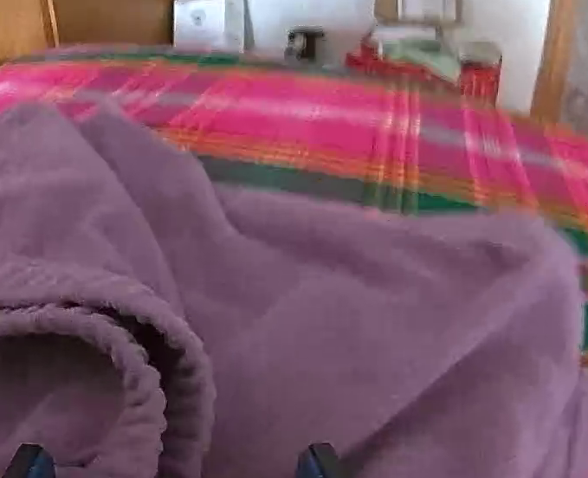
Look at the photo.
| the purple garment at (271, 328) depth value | 159 mm |
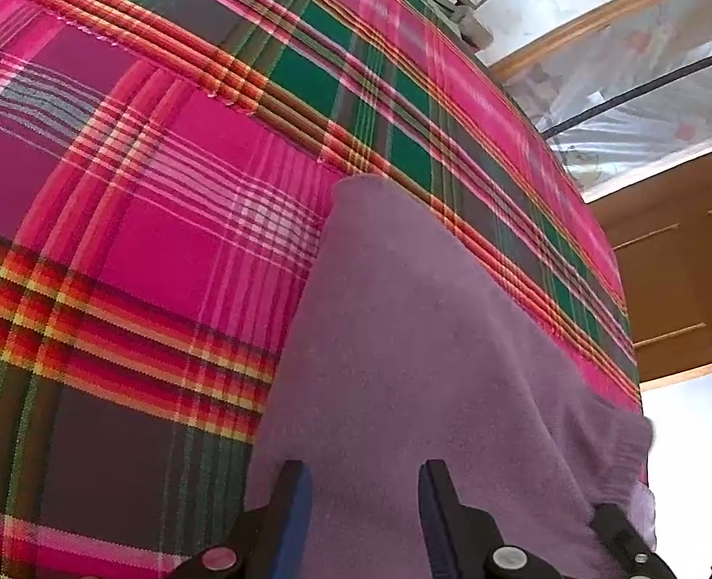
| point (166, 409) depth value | 113 mm |
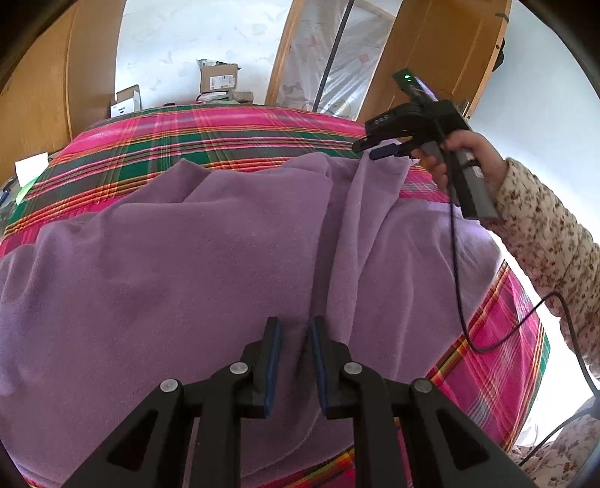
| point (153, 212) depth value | 137 mm |
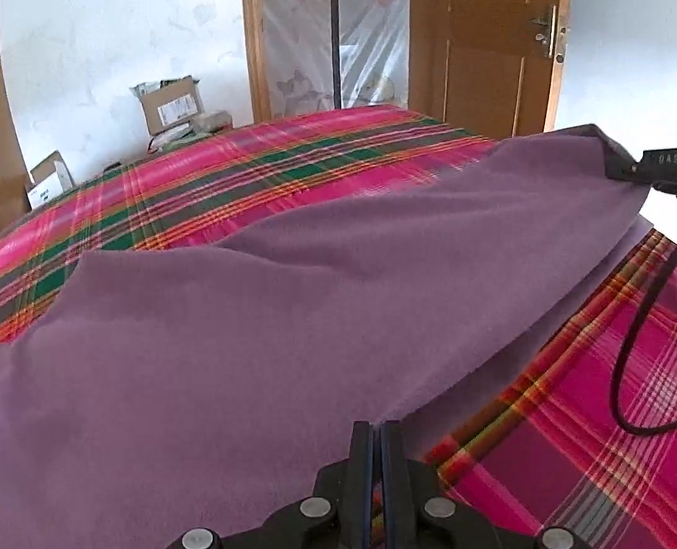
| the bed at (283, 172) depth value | 409 mm |
